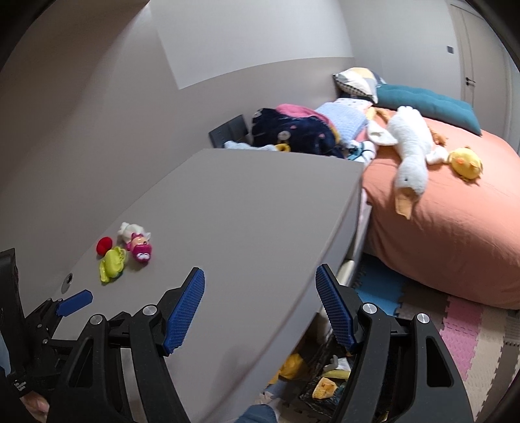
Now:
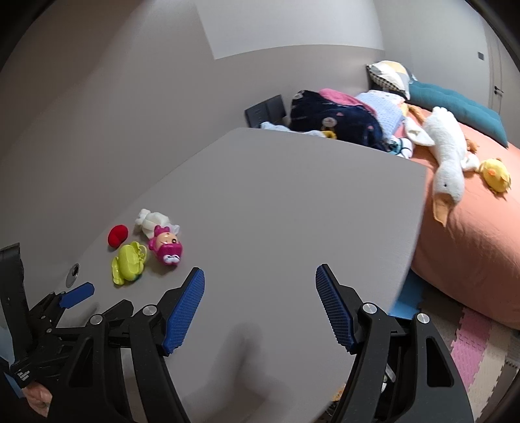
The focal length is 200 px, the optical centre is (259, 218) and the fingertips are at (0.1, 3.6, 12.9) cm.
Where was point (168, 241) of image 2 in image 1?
[140, 243]
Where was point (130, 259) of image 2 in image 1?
[114, 260]
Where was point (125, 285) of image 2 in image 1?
[110, 282]
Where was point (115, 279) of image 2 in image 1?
[102, 278]
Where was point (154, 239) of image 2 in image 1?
[130, 242]
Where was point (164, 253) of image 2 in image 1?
[137, 252]
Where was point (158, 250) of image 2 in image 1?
[133, 250]
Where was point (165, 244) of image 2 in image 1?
[138, 245]
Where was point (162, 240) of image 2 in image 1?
[136, 242]
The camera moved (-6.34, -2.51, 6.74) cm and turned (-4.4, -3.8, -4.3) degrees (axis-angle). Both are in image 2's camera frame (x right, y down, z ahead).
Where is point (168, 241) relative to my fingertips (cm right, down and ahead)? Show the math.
Same point in image 1: (140, 243)
Lens distortion: large, but it has little effect on this depth
Without the rotation = (140, 243) rotated by (4.4, 3.8, 4.3) degrees = (157, 219)
Disparity in y = 219 − 241 = -22 px
Pixels from centre = 219 − 218 = 1 px
Depth = (focal length × move down − pixels from centre × move ahead) ÷ disparity = (200 × (-2.51) − 1 × 6.74) ÷ (-22) = (-502 − 6.74) ÷ (-22) = -508.74 ÷ (-22) = 23.1 cm
Right of the camera ≈ -11.4 cm
Down from the camera ≈ 2.9 cm
From the fingertips = (right, down, depth) − fingertips = (-11.4, 2.9, 23.1) − (0.1, 3.6, 12.9) = (-11.5, -0.7, 10.2) cm
Between the fingers? no
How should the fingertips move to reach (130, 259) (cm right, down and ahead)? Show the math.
Same point in image 1: (114, 260)
Lens distortion: large, but it has little effect on this depth
Without the rotation = (114, 260) rotated by (4.4, 3.8, 4.3) degrees = (133, 233)
Disparity in y = 233 − 259 = -26 px
Pixels from centre = 233 − 218 = 15 px
Depth = (focal length × move down − pixels from centre × move ahead) ÷ disparity = (200 × (-2.51) − 15 × 6.74) ÷ (-26) = (-502 − 101.1) ÷ (-26) = -603.1 ÷ (-26) = 23.2 cm
Right of the camera ≈ -18.0 cm
Down from the camera ≈ 5.7 cm
From the fingertips = (right, down, depth) − fingertips = (-18.0, 5.7, 23.2) − (0.1, 3.6, 12.9) = (-18.1, 2.1, 10.3) cm
Between the fingers? no
